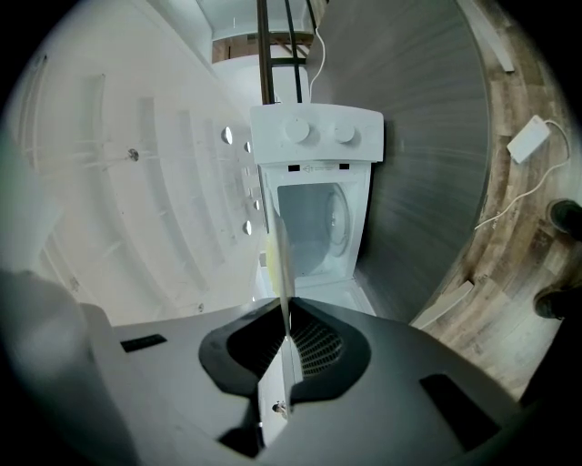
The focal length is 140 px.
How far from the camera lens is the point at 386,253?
272mm

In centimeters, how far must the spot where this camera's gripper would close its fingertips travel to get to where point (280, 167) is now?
23.0

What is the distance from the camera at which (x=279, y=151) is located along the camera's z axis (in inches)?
8.52

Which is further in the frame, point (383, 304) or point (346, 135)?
point (383, 304)

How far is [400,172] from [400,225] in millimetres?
102

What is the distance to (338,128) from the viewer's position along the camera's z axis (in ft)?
0.640

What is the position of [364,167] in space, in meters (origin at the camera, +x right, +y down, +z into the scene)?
(0.164, -0.145, 0.271)

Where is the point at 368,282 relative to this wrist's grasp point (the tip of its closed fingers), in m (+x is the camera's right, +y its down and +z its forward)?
(0.222, 0.087, 0.232)

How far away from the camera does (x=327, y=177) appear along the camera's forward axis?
0.897ft

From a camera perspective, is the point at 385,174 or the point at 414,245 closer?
the point at 414,245

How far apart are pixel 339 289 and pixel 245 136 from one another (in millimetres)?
7200

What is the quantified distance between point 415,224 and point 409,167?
101 mm

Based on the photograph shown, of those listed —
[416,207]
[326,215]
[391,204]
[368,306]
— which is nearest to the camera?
[416,207]

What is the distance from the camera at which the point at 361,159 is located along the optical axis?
0.775ft

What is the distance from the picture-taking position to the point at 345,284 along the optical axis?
15.27 inches

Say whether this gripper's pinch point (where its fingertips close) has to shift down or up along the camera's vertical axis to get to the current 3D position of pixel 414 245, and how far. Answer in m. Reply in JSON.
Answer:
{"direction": "up", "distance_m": 0.029}

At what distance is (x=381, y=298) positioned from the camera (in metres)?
0.282

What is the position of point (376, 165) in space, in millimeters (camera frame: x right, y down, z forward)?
(201, -156, 274)

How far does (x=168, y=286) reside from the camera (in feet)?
8.142

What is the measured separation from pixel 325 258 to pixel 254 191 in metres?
6.907

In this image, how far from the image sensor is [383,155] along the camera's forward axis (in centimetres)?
24.5

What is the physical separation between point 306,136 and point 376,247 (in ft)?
0.955

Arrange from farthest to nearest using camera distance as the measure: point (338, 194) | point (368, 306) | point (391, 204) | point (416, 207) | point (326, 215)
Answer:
1. point (326, 215)
2. point (338, 194)
3. point (368, 306)
4. point (391, 204)
5. point (416, 207)

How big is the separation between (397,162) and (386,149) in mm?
43

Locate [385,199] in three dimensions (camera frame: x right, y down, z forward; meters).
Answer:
(0.208, -0.071, 0.266)

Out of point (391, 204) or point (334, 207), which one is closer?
point (391, 204)
